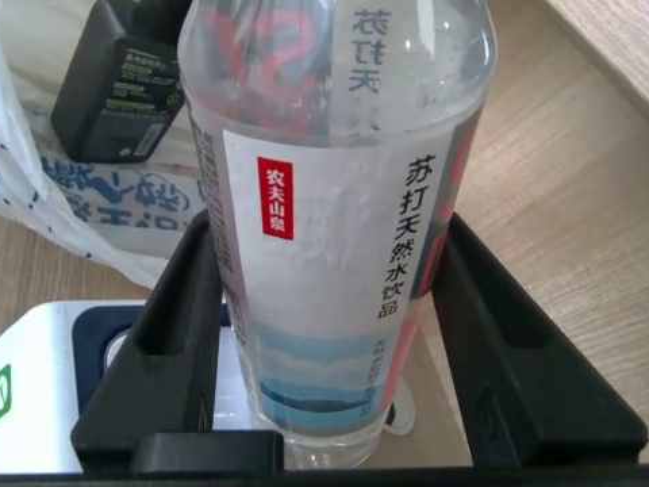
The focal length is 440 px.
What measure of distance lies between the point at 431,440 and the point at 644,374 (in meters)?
0.155

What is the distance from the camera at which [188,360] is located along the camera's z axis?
0.075 m

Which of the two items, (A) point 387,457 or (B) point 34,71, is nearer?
(B) point 34,71

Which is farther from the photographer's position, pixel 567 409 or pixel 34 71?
pixel 34 71

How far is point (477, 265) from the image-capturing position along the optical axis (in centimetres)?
10.1

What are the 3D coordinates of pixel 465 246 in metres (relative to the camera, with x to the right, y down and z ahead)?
(0.033, 0.001, 0.107)

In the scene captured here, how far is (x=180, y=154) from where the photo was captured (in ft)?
1.111

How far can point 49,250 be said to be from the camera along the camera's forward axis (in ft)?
0.756

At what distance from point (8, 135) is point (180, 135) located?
7.46 inches

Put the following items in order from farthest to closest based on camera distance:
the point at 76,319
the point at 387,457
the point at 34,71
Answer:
the point at 387,457, the point at 34,71, the point at 76,319

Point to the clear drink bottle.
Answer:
(331,202)

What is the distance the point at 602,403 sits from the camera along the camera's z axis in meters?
0.072

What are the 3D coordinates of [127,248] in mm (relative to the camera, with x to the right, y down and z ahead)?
(-121, 3, 261)

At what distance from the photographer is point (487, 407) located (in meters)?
0.085

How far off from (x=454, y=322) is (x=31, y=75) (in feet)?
1.000

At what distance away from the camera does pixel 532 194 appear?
390 millimetres

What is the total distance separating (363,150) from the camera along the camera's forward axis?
0.068 metres

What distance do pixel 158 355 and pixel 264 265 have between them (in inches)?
1.02
